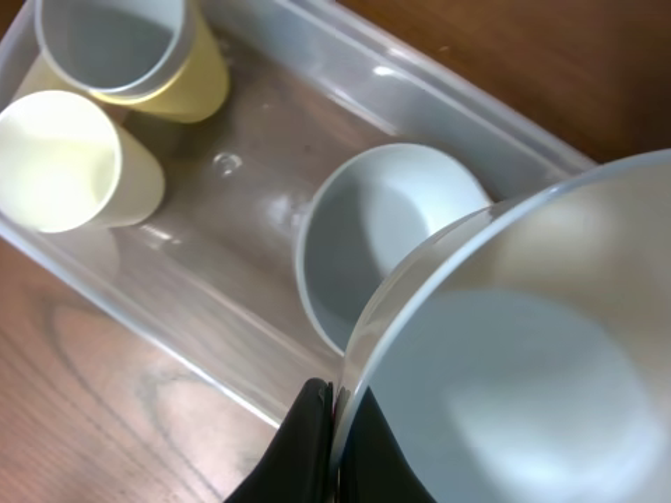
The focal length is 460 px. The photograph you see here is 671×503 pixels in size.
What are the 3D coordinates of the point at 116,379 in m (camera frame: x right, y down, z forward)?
(-0.157, 0.092, 0.324)

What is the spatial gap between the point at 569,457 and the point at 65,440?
337 mm

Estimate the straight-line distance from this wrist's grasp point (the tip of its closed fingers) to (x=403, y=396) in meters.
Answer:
0.043

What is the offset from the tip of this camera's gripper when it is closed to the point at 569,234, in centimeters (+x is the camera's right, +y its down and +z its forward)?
(6.7, -3.9, 3.2)

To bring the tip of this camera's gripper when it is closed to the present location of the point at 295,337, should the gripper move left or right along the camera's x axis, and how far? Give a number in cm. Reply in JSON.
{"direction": "left", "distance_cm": 2.6}

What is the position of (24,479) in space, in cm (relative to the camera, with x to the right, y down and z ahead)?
(-22.9, 16.8, 32.9)

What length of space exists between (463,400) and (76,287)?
11.48 inches

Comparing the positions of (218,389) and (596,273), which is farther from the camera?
(218,389)

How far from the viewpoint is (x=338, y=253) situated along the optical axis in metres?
0.265

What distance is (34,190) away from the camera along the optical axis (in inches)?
9.40

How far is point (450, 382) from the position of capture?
134mm

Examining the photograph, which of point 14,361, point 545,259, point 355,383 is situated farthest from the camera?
point 14,361

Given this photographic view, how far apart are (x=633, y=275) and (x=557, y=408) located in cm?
4.5

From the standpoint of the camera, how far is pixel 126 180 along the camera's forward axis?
0.246 metres

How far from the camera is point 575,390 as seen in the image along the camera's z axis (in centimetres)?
13.6

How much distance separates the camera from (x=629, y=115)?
298 mm

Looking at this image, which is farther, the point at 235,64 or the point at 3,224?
the point at 235,64

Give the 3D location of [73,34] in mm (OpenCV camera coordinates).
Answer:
(-140, -116, 238)

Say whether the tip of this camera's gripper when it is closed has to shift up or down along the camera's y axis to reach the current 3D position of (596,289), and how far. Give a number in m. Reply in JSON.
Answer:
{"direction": "up", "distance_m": 0.023}

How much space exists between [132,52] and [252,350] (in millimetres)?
208

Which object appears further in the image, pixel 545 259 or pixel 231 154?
pixel 231 154

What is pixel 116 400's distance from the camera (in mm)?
324

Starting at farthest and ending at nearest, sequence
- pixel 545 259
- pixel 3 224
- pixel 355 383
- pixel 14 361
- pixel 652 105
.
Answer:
pixel 14 361 → pixel 652 105 → pixel 3 224 → pixel 545 259 → pixel 355 383

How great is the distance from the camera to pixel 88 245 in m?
0.325

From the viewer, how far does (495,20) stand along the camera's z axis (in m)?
0.304

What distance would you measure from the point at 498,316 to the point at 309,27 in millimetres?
195

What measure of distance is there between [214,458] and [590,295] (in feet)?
0.914
